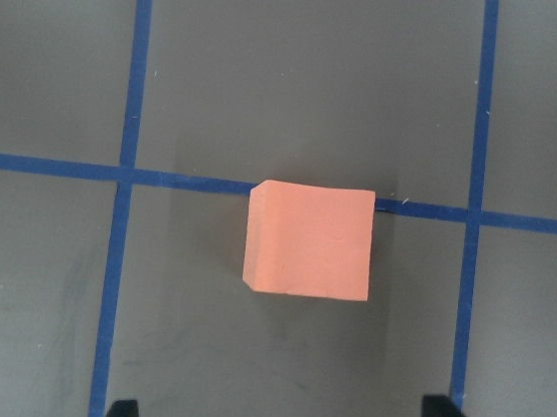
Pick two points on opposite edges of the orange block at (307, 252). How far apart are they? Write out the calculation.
True span ≈ 5.7 cm
Opposite edges: (304, 295), (314, 187)
Apparent span = √((314 - 304)² + (295 - 187)²) = 108 px
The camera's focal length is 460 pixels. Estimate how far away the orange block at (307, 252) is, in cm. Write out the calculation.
Depth = focal length × true span / apparent span = 460 × 5.7 / 108 = 24.3 cm
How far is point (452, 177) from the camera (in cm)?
31.3
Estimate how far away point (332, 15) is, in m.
0.30
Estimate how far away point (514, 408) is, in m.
0.32
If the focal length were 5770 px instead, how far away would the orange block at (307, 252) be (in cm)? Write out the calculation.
Depth = focal length × true span / apparent span = 5770 × 5.7 / 108 = 304.5 cm
